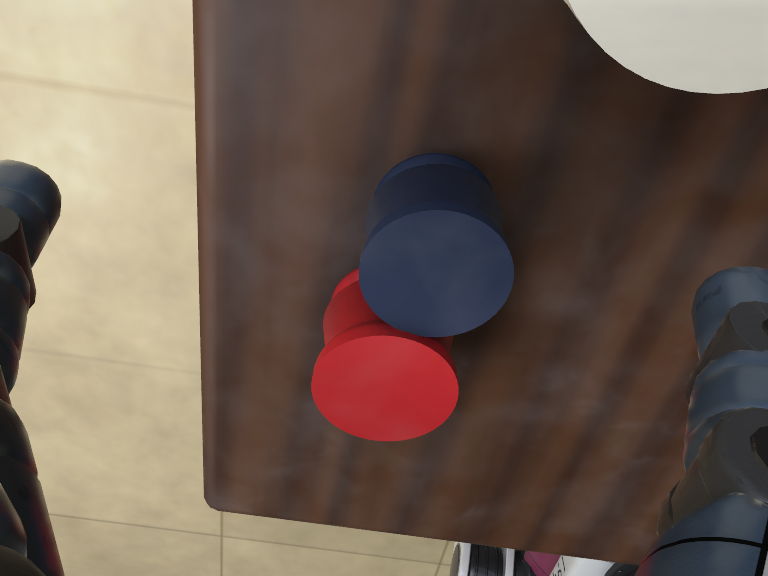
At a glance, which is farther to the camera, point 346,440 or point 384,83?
point 346,440

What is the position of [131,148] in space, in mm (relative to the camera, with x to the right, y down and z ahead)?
(-426, -236, 1097)

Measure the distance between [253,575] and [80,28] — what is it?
1506mm

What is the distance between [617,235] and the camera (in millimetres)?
281

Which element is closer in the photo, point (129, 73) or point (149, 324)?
point (129, 73)

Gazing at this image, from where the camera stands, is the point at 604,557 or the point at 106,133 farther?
the point at 106,133

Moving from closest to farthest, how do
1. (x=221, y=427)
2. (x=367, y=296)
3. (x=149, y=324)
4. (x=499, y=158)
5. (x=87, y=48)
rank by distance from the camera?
1. (x=367, y=296)
2. (x=499, y=158)
3. (x=221, y=427)
4. (x=87, y=48)
5. (x=149, y=324)

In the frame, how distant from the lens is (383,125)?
25.7 centimetres

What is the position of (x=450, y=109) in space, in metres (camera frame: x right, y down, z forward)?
(0.026, -0.069, 0.252)

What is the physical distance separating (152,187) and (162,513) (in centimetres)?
97.2

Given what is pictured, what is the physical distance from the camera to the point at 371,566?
181.0 centimetres

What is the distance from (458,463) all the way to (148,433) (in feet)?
4.315

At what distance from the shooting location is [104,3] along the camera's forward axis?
961 millimetres

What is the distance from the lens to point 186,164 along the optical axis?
111.0cm

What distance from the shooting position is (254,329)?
1.056 feet

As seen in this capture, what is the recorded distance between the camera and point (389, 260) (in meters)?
0.232

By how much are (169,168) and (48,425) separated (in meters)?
0.786

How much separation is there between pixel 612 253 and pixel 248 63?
0.172 metres

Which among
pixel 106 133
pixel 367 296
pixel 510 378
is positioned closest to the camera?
pixel 367 296

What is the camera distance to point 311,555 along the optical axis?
179.1 centimetres

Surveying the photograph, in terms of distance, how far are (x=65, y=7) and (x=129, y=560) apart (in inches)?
59.20

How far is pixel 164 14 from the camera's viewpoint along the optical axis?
0.967 m

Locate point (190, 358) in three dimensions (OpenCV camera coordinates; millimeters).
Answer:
(-410, 149, 1375)
